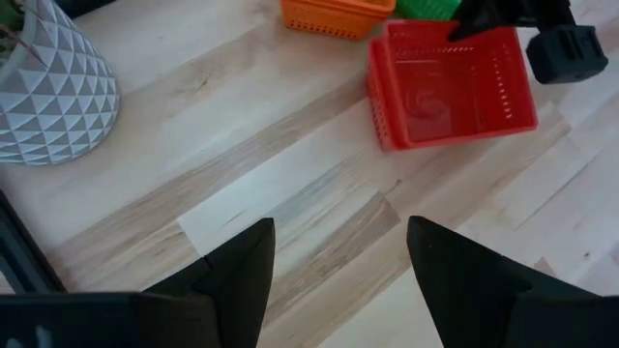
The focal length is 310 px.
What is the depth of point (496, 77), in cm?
33.5
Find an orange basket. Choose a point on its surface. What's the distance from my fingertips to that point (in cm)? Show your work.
Where the fingertips would meet: at (341, 232), depth ≈ 11.0 cm
Orange basket: at (342, 18), depth ≈ 31.2 cm
Ahead = object depth − fingertip depth = 31.2 − 11.0 = 20.2 cm
Right of the fingertips ≈ 2.0 cm
Down from the fingertips ≈ -17.8 cm
Straight-line distance = √(ahead² + right² + down²) = √(20.2² + 2.0² + (-17.8)²) = 27.0 cm
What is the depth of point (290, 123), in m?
0.328
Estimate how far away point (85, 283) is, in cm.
26.9
